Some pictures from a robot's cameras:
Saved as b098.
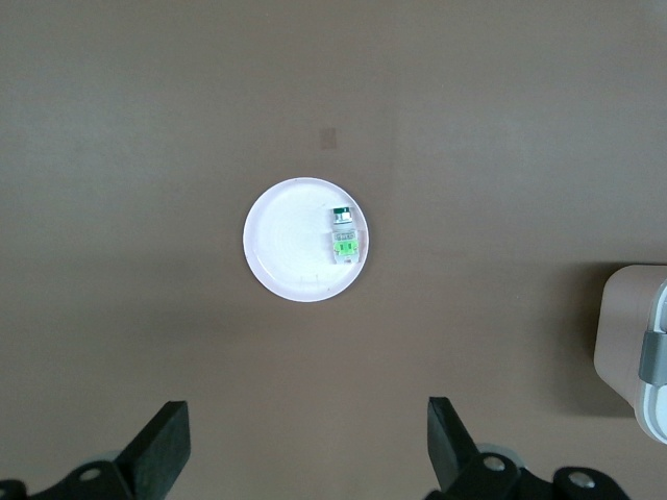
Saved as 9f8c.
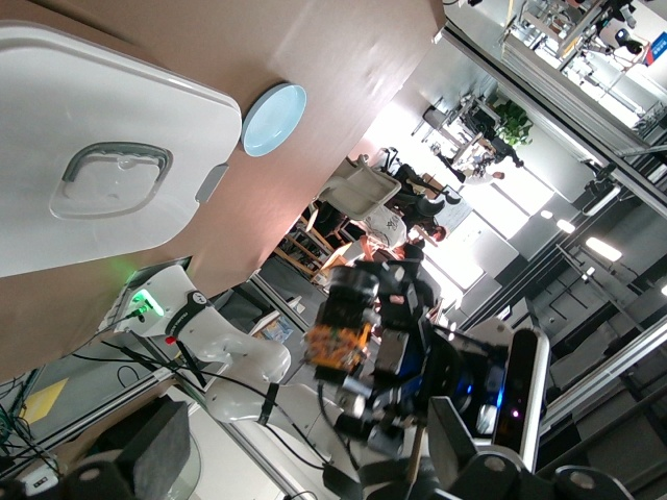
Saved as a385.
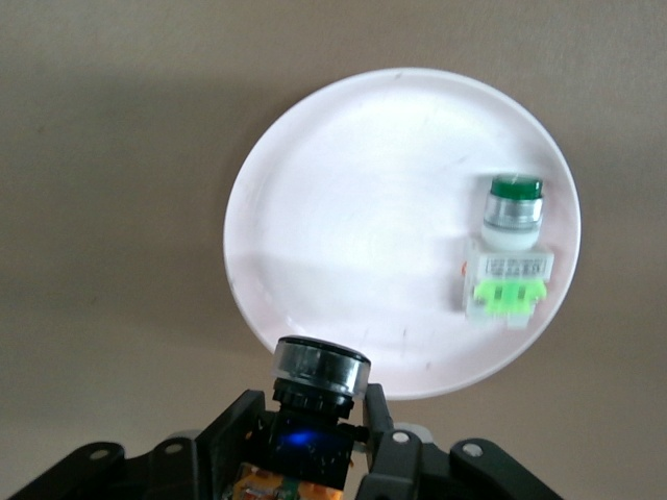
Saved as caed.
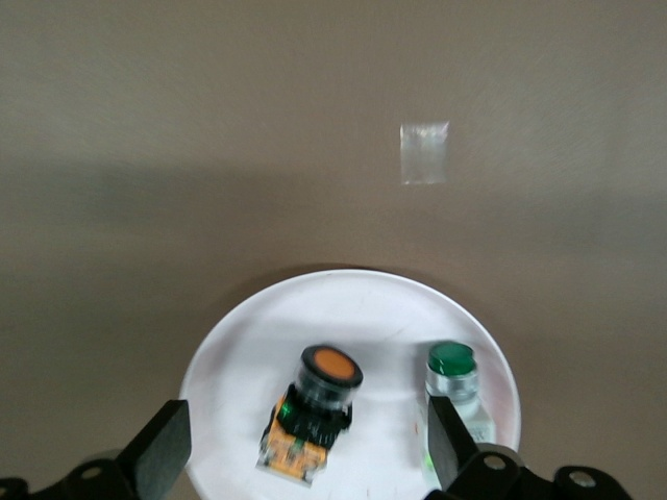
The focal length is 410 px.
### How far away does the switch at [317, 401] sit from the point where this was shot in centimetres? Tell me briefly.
It's about 19.7 cm away.

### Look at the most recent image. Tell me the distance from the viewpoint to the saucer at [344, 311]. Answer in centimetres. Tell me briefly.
That's 21.6 cm.

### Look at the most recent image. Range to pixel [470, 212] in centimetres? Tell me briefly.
It's roughly 20.7 cm from the lens.

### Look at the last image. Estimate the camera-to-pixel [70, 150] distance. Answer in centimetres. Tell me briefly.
20.4 cm.

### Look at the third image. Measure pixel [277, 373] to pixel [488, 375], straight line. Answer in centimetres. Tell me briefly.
Roughly 14.6 cm in a straight line.

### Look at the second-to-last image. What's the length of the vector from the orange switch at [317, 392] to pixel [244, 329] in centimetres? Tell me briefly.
Somewhere around 12.3 cm.

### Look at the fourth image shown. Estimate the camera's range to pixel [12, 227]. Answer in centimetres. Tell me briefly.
21.4 cm from the camera.

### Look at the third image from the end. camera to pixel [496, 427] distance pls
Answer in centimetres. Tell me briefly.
It's about 30.9 cm away.

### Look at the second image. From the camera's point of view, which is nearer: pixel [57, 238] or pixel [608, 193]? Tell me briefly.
Pixel [57, 238] is in front.

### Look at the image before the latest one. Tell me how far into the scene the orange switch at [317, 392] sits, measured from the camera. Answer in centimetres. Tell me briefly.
About 13.7 cm.

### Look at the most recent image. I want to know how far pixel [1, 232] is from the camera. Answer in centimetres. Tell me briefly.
Looks like 21.4 cm.

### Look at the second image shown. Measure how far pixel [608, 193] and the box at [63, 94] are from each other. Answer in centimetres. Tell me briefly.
About 136.6 cm apart.

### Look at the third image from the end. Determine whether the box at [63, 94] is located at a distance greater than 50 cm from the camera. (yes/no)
No.

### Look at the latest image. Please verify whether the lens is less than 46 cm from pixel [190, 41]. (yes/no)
Yes.

